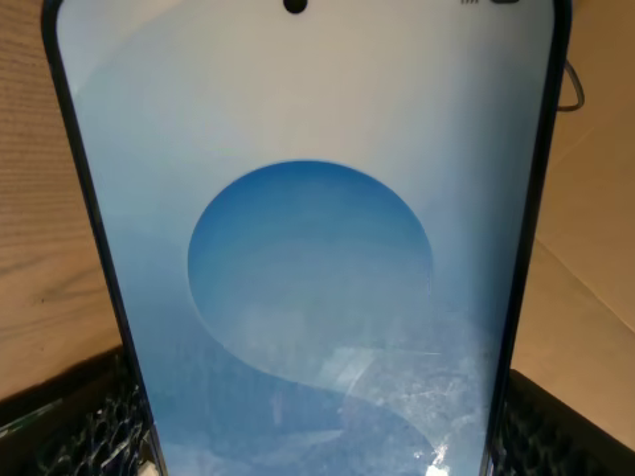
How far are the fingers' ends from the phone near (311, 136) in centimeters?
5.7
